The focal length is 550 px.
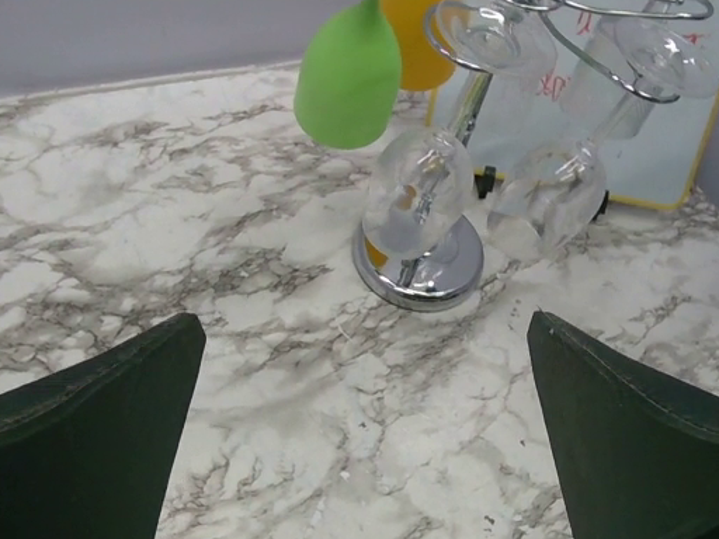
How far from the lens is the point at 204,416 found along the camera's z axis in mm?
492

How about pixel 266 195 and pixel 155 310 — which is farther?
pixel 266 195

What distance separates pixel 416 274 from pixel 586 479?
475 millimetres

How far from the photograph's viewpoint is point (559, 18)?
0.611 meters

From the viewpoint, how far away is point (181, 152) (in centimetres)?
65.2

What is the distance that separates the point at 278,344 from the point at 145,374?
425mm

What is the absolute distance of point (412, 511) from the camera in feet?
1.551

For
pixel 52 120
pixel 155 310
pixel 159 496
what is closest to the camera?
pixel 159 496

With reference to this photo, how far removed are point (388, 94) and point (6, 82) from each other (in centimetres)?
50.1

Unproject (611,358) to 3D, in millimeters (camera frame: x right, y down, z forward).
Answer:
(49, 17, 105)

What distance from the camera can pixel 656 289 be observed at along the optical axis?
25.28 inches

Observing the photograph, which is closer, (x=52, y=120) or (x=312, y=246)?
(x=312, y=246)

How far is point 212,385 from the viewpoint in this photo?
50.8cm

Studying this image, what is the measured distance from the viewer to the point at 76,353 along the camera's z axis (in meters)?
0.507

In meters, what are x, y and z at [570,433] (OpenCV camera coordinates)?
(0.045, 0.035, 0.115)

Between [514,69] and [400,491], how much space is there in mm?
362

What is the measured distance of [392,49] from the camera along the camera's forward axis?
39.0cm
